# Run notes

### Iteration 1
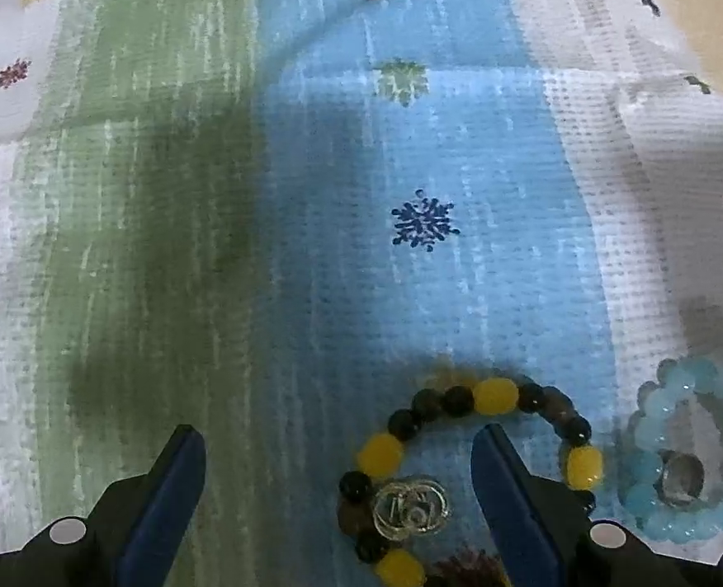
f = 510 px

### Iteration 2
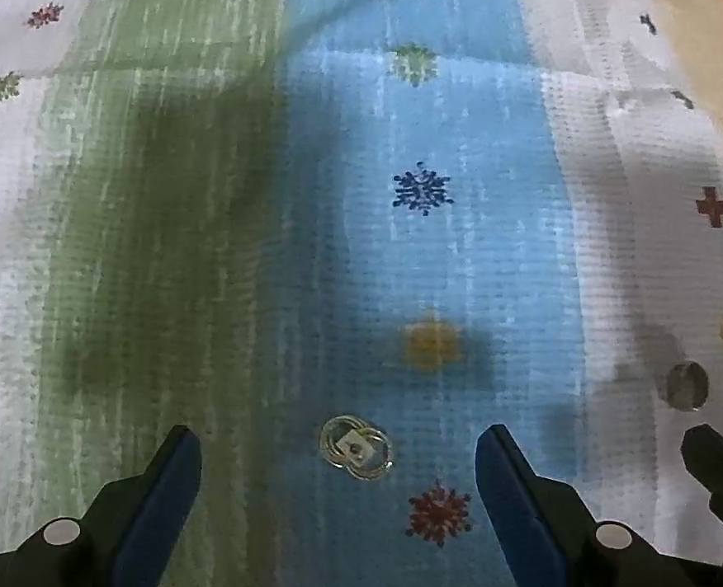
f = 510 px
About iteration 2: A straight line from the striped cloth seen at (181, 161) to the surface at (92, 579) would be 0.15m long.
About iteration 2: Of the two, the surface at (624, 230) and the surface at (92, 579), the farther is the surface at (624, 230).
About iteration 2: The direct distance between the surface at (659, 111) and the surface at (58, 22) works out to 0.30m.
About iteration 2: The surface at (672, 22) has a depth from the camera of 0.23m.
